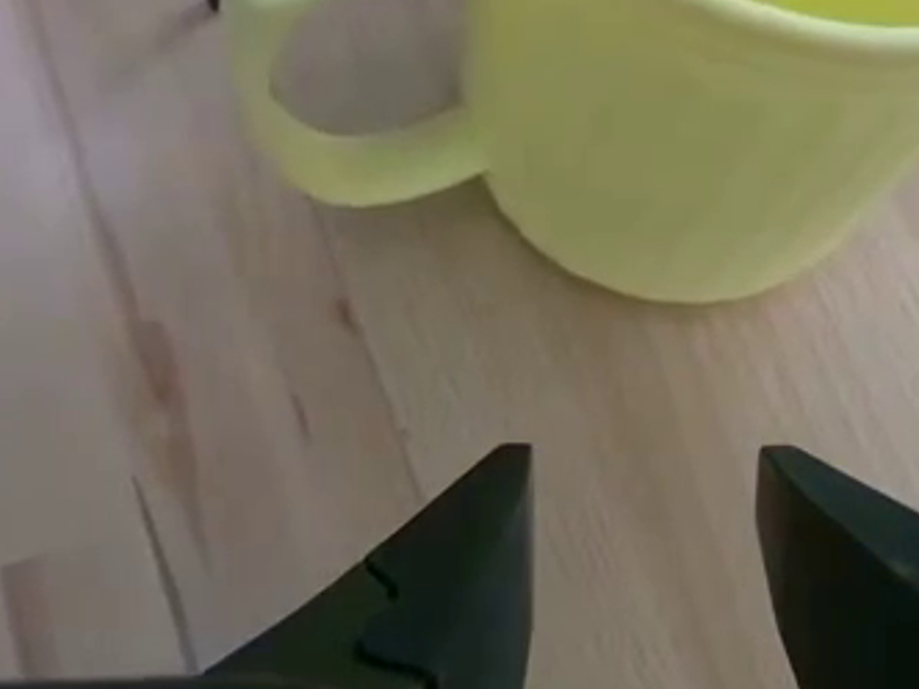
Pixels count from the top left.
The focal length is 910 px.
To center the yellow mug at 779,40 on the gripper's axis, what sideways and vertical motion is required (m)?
Move the gripper 0.011 m right and 0.051 m up.
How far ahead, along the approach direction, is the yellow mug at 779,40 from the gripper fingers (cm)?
Something like 0.7 cm.
